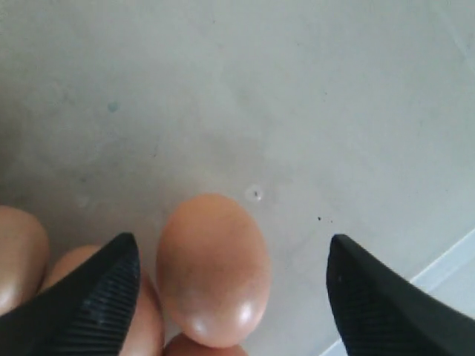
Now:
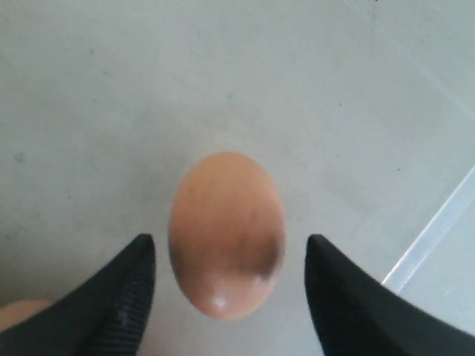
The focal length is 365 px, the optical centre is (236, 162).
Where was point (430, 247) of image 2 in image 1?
[455, 260]
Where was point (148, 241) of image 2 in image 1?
on the gripper
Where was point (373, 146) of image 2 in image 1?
[434, 160]
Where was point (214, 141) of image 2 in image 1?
[294, 125]
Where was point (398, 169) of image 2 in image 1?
[450, 186]
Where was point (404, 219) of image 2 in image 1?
[442, 232]
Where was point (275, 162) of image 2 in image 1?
[344, 157]
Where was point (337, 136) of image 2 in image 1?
[406, 145]
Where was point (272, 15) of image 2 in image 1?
[379, 15]
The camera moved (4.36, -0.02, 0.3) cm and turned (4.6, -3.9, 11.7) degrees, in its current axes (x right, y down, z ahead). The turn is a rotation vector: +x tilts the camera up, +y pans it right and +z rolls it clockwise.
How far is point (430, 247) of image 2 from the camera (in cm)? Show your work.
In image 1: (455, 260)
Lens distortion: small
Without the rotation = (455, 260) rotated by (-4.6, 3.9, -11.7) degrees = (515, 245)
Shift in x = 515 − 430 = 85 px
Pixels from centre = 515 − 236 = 279 px
Depth = (focal length × move right − pixels from centre × move ahead) / shift = (365 × 4.36 − 279 × 0.3) / 85 = (1591.4 − 83.7) / 85 = 1507.7 / 85 = 17.7 cm
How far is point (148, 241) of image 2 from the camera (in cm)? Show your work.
In image 1: it moves with the camera, so can't triangulate
Depth by eye ≈ 11.0 cm
